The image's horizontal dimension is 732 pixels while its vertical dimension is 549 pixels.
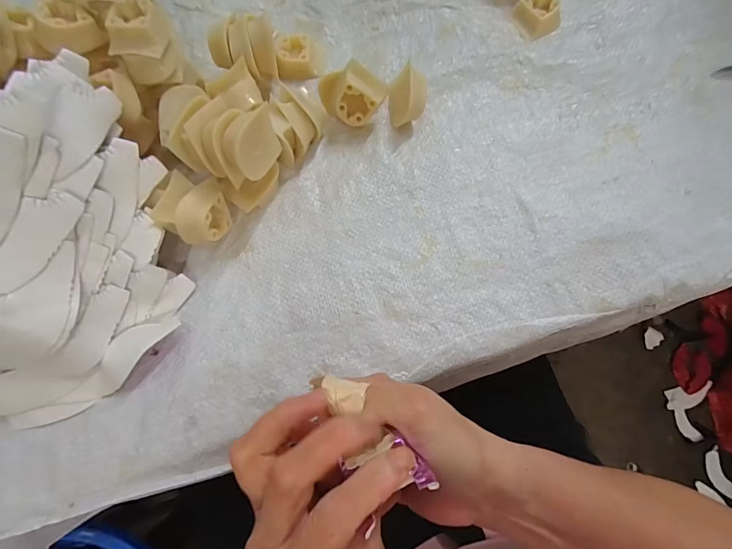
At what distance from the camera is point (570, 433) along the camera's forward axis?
0.427 m

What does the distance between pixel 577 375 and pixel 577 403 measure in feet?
0.225

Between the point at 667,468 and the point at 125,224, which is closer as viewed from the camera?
the point at 125,224

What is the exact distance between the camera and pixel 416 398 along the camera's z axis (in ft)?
0.612

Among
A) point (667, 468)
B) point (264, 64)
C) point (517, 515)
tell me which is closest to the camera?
point (517, 515)

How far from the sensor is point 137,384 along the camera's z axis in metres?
0.277

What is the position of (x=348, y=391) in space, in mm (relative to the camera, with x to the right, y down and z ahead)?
(-9, 60, 195)

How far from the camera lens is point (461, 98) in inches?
13.07

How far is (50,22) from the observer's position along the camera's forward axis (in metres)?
0.272

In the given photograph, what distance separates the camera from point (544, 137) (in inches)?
12.57

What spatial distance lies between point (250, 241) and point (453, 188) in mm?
170

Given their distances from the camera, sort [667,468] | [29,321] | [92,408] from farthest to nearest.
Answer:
1. [667,468]
2. [92,408]
3. [29,321]

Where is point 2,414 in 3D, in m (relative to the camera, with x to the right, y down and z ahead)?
(-0.250, 0.096, 0.269)

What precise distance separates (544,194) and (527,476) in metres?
0.212

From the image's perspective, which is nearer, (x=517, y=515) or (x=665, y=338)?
(x=517, y=515)

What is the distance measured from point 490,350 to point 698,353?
102.0 cm

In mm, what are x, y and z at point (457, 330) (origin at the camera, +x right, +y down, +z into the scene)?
(69, 42, 281)

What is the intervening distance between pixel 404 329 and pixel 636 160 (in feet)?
0.790

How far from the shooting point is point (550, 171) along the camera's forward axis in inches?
12.27

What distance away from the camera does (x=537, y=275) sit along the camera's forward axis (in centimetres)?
28.8

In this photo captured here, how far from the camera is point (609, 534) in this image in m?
0.193

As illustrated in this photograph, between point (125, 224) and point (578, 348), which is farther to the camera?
point (578, 348)

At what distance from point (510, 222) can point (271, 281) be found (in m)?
0.195
